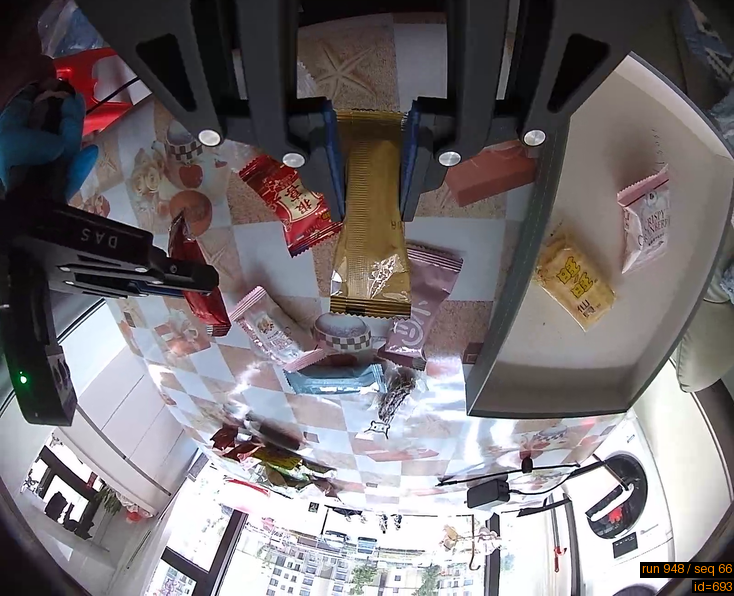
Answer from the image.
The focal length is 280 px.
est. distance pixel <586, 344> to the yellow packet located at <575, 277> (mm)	91
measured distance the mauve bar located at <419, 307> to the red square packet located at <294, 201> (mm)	107
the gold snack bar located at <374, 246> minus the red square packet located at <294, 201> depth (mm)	-40
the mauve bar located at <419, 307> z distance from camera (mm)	189
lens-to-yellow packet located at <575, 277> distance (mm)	152
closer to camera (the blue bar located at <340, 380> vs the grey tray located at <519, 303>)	grey tray
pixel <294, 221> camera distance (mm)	170
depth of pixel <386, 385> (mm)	247
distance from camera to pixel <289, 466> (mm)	323
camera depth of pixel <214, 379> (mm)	299
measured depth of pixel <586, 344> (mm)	194
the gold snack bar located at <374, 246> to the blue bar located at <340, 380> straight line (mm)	154
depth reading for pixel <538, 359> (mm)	208
